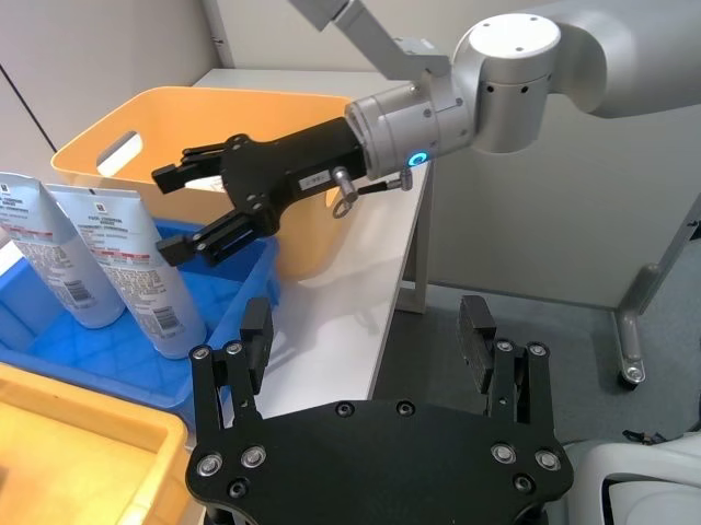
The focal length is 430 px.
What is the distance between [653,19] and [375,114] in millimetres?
186

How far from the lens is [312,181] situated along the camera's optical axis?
0.950 ft

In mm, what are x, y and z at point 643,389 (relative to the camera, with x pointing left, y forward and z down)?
(-712, 1033, 307)

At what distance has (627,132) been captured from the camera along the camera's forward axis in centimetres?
80.5

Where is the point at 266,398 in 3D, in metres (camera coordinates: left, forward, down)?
(0.067, 0.348, 0.110)

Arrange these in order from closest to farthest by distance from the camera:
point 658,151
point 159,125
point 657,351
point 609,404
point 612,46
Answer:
point 612,46, point 159,125, point 658,151, point 609,404, point 657,351

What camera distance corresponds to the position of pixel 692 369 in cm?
107.0

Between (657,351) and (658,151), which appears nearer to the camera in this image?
(658,151)

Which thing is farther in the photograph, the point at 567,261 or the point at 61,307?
the point at 567,261

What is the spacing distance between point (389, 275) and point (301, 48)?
1.898 ft

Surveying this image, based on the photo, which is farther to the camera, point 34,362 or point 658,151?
point 658,151

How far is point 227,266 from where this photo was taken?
0.435m

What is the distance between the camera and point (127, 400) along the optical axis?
0.966 ft

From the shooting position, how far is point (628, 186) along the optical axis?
0.880 m

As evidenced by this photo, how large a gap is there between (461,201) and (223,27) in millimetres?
612

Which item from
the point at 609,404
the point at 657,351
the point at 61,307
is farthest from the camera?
the point at 657,351

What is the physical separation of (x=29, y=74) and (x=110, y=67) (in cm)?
13.0

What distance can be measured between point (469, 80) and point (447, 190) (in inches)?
27.91

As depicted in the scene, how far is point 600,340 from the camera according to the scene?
114.4 cm

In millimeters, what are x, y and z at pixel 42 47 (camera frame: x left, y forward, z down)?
(373, 517, -262)

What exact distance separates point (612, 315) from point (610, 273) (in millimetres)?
213

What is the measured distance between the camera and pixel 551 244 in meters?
1.025

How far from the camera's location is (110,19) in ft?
1.982
